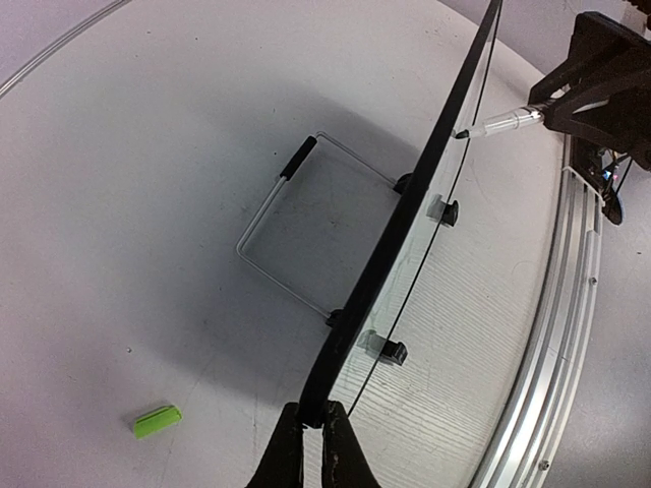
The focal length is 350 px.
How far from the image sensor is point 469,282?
33.3cm

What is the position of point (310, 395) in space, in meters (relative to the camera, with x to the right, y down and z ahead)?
(-0.001, 0.035, 0.071)

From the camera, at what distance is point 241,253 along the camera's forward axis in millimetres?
297

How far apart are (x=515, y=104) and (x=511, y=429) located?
1.560 ft

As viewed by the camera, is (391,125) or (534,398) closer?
(534,398)

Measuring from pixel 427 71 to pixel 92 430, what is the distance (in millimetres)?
580

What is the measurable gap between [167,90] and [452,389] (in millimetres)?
434

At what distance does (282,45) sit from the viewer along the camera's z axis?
1.337 ft

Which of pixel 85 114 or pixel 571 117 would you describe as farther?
pixel 85 114

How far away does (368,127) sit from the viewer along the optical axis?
0.379 metres

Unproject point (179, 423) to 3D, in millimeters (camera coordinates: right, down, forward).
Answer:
(-109, 148, 234)

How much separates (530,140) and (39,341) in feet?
2.163

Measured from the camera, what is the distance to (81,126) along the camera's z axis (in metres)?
0.309

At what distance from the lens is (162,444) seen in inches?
8.82

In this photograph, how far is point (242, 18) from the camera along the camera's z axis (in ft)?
1.370

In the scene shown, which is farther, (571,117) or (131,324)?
(131,324)

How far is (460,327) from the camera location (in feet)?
1.025

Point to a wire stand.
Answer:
(295, 229)
